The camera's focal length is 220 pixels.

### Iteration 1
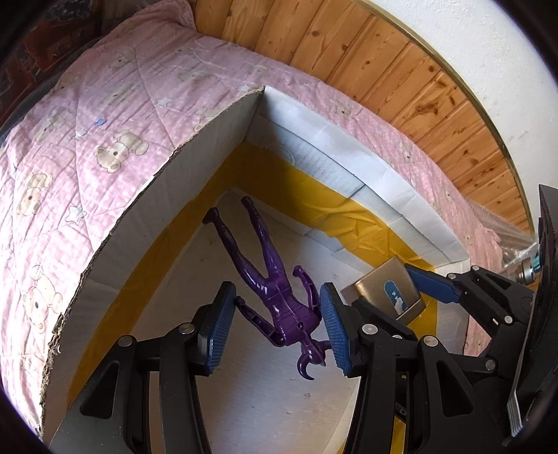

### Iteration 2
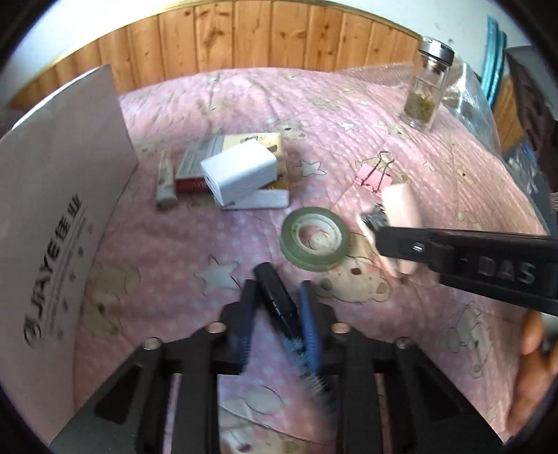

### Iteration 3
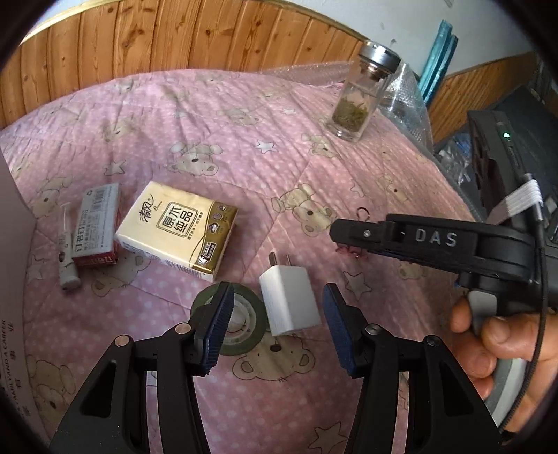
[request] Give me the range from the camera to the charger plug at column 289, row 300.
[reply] 12.2cm.
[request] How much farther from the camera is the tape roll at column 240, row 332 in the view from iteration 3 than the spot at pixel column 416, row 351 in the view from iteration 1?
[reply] 6.3cm.
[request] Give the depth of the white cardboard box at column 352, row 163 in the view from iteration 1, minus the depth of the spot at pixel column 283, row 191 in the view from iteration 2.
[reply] -2.5cm.
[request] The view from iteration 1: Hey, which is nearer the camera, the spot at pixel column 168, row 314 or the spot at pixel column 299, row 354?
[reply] The spot at pixel column 168, row 314.
